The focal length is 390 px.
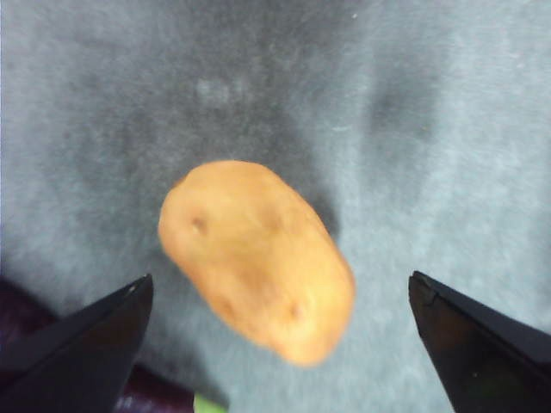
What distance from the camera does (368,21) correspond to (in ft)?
0.672

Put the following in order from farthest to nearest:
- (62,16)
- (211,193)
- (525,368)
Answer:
(62,16) → (211,193) → (525,368)

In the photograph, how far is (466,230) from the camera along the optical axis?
229 mm

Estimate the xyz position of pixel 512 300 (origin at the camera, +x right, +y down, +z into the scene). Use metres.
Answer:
(0.141, 0.057, 0.240)

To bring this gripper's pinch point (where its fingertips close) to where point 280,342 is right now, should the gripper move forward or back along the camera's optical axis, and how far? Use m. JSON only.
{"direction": "forward", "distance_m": 0.023}

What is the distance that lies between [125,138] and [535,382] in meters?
0.175

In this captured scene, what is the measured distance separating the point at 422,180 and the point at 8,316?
0.206 metres

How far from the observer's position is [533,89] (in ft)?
0.759

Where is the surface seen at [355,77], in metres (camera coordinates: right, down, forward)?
(0.039, -0.068, 0.206)

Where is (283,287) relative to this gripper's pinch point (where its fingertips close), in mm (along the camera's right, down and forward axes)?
(1, 4, 16)

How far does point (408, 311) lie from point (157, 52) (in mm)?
190

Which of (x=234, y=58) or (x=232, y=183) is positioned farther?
(x=234, y=58)

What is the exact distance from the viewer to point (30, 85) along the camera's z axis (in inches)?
6.76

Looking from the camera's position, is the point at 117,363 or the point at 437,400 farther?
the point at 437,400

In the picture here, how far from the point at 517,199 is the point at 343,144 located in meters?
0.116

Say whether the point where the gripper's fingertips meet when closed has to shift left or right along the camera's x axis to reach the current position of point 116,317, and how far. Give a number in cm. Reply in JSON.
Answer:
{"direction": "left", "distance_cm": 4.4}

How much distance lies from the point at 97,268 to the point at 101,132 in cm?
6.3

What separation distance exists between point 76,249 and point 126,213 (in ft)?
0.091

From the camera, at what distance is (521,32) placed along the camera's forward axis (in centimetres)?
22.6

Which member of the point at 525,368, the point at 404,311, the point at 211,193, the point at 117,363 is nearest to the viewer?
the point at 525,368

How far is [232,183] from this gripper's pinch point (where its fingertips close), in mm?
46

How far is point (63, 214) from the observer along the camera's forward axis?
17.9 centimetres

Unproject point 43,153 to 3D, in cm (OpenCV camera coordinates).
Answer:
(-10.6, -2.4, 17.5)

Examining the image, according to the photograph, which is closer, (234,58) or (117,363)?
(117,363)

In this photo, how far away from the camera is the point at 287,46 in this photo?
0.196m

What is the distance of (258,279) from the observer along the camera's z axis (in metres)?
0.147

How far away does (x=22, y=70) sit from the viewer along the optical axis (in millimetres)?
171
